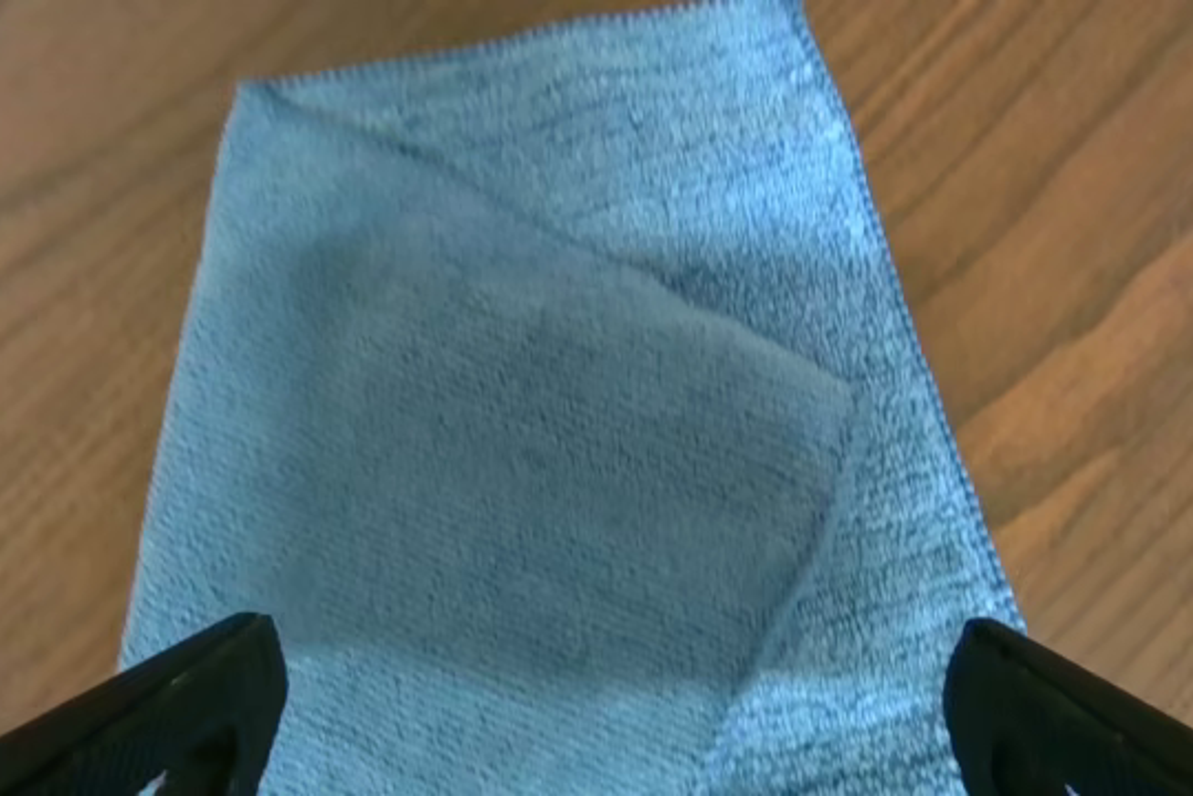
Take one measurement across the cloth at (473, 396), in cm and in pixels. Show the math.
Actual span: about 16.3 cm
Opposite edges: (172, 395), (936, 398)
Apparent span = sqrt((936 - 172)^2 + (398 - 395)^2) = 764 px
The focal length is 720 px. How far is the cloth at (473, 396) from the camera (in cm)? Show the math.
Depth = focal length * actual span / apparent span = 720 * 16.3 / 764 = 15.4 cm
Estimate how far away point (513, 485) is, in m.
0.153
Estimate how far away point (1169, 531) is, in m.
0.137
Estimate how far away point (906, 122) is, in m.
0.156
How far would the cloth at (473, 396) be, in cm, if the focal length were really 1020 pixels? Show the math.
Depth = focal length * actual span / apparent span = 1020 * 16.3 / 764 = 21.8 cm
